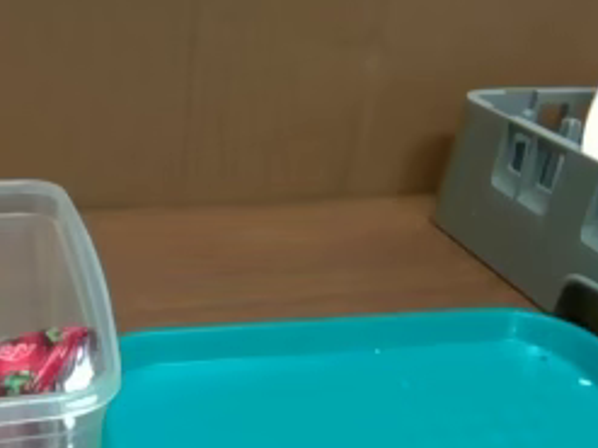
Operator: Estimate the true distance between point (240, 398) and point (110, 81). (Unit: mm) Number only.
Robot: 284
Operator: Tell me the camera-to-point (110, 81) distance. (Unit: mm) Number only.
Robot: 579
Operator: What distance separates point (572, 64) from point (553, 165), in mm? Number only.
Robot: 206
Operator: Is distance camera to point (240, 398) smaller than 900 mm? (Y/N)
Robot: Y.
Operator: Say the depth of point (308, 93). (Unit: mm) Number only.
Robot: 641
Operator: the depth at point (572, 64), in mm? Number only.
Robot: 718
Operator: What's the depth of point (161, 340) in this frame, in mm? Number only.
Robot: 425
